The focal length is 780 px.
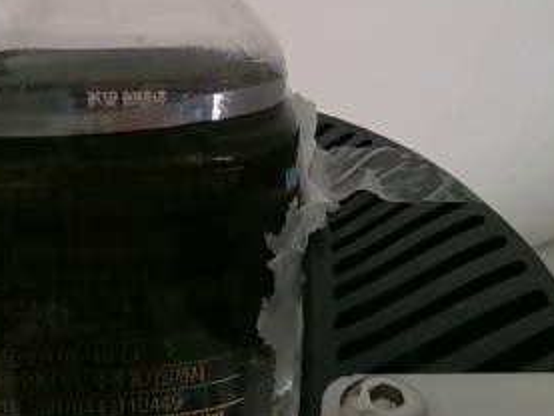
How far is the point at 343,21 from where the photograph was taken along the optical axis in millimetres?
741

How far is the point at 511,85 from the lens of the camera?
874mm

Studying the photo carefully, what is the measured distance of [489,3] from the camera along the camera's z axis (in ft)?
2.421

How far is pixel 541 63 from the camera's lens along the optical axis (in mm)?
838
